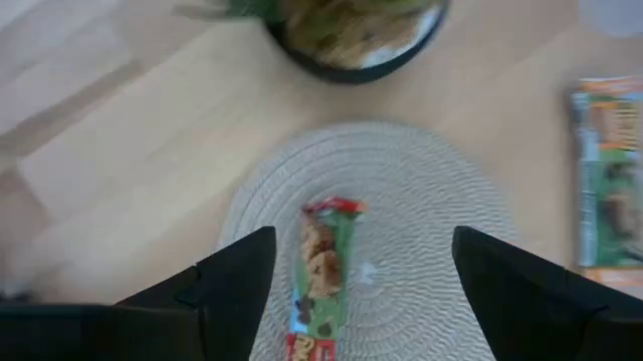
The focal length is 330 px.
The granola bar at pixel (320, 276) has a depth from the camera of 203 millimeters.
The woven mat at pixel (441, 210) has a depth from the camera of 223 millimeters.
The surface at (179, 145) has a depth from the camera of 221 millimeters.
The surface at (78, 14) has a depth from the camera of 221 millimeters.
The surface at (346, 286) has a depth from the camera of 207 millimeters.
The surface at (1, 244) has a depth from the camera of 215 millimeters.
